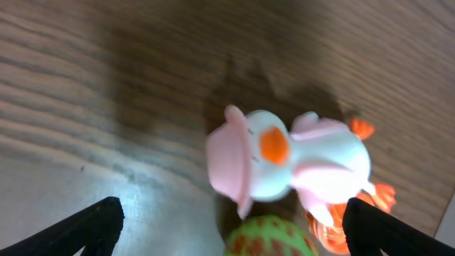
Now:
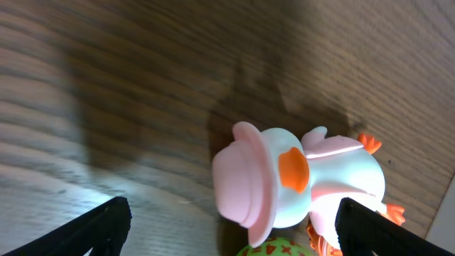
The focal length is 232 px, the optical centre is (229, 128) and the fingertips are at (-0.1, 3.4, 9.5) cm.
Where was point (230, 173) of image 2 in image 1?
[218, 152]
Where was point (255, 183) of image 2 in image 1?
[237, 159]
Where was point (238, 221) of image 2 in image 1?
[226, 194]
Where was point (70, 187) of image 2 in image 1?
[88, 164]
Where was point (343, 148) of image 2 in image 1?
[328, 130]
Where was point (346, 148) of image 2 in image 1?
[331, 130]
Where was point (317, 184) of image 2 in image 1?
[300, 161]
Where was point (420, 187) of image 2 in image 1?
[426, 175]
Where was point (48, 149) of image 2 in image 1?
[72, 133]
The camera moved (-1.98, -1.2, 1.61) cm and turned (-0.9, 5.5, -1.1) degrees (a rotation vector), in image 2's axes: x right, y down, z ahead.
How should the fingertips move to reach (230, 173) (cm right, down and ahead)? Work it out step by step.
Same point in image 1: (218, 152)
Lens distortion: small
With the camera's turn undone = (218, 152) rotated by (0.9, -5.5, 1.1) degrees = (195, 148)
Shift in x = 195 - 230 = -35 px
Pixels from centre = 195 - 229 = -34 px
Depth = (focal length * move right - pixels from centre * move ahead) / shift = (232 * (-1.98) - (-34) * 1.61) / (-35) = (-459.36 - (-54.74)) / (-35) = -404.62 / (-35) = 11.6 cm
Right of the camera = (x - centre x) * depth / focal length = (230 - 229) * 11.6 / 232 = 0.0 cm
Down from the camera = (y - centre y) * depth / focal length = (173 - 128) * 11.6 / 232 = 2.2 cm
From the fingertips = (right, down, depth) - fingertips = (0.0, 2.2, 11.6) - (-0.1, 3.4, 9.5) = (0.1, -1.2, 2.1) cm
Between the fingers? no
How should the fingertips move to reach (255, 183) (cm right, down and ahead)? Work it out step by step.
Same point in image 1: (237, 159)
Lens distortion: small
With the camera's turn undone = (237, 159) rotated by (0.9, -5.5, 1.1) degrees = (214, 155)
Shift in x = 214 - 255 = -41 px
Pixels from centre = 214 - 229 = -15 px
Depth = (focal length * move right - pixels from centre * move ahead) / shift = (232 * (-1.98) - (-15) * 1.61) / (-41) = (-459.36 - (-24.15)) / (-41) = -435.21 / (-41) = 10.6 cm
Right of the camera = (x - centre x) * depth / focal length = (255 - 229) * 10.6 / 232 = 1.2 cm
Down from the camera = (y - centre y) * depth / focal length = (183 - 128) * 10.6 / 232 = 2.5 cm
From the fingertips = (right, down, depth) - fingertips = (1.2, 2.5, 10.6) - (-0.1, 3.4, 9.5) = (1.3, -0.9, 1.1) cm
Between the fingers? maybe
